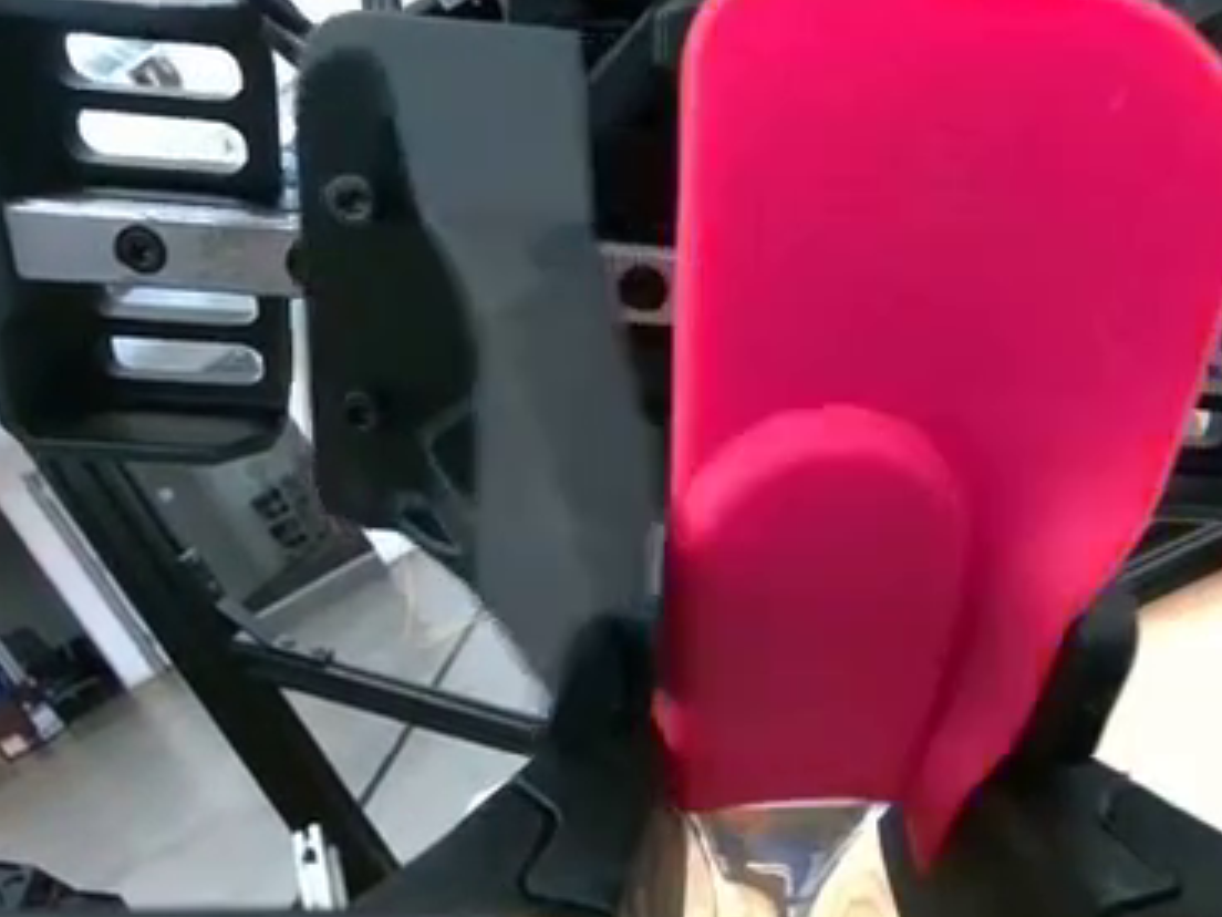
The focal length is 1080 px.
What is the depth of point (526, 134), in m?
0.115
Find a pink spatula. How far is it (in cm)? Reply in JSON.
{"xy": [948, 337], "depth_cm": 6.5}
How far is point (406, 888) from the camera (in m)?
0.060
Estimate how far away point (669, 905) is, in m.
0.080
